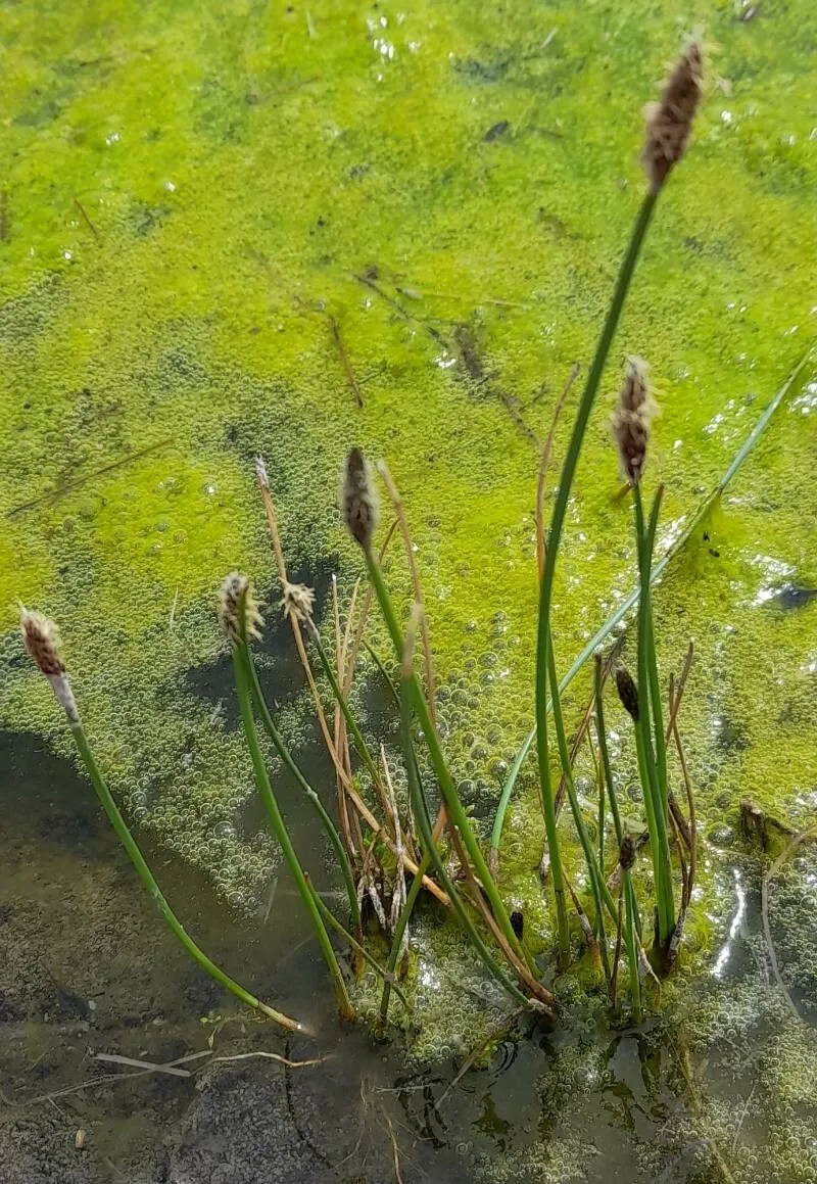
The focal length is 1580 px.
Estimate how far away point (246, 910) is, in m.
0.659
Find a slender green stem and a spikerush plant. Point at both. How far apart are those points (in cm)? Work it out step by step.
Slender green stem: pixel (555, 549), depth ≈ 44.7 cm
Spikerush plant: pixel (656, 169), depth ≈ 34.8 cm
Difference in the image plane ≈ 8.2 cm
Depth difference = 44.7 - 34.8 = 9.9 cm
Total distance = √(difference in the image plane² + depth difference²) = √(8.2² + 9.9²) = 12.9 cm
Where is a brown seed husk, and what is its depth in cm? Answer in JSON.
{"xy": [673, 117], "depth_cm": 34.0}
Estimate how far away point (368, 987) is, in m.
0.616
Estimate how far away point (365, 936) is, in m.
0.631
